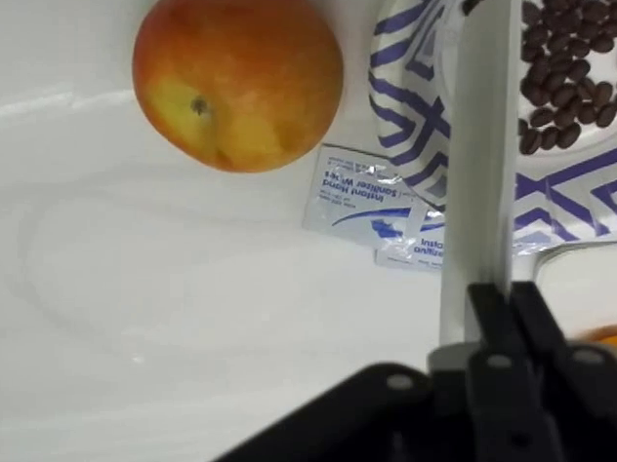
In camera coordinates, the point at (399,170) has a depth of 30.8cm.
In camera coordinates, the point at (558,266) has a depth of 37.2cm.
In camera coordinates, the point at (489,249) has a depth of 16.3cm.
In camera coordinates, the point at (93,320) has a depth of 43.4cm.
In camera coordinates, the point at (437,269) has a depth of 38.1cm.
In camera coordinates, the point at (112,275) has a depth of 40.9cm.
